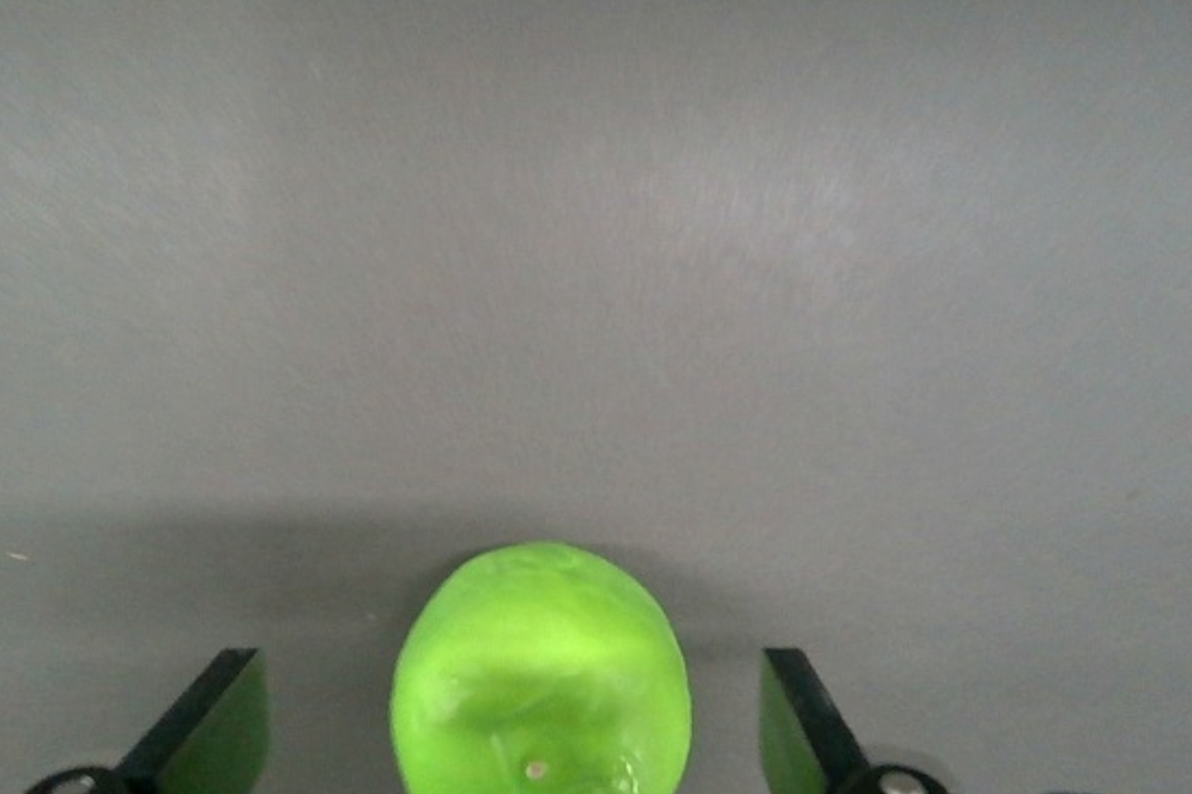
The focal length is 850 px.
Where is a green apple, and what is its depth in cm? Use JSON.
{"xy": [538, 692], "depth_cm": 18.1}
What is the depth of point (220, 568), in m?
0.25
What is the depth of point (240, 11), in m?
0.25
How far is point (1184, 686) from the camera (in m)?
0.25
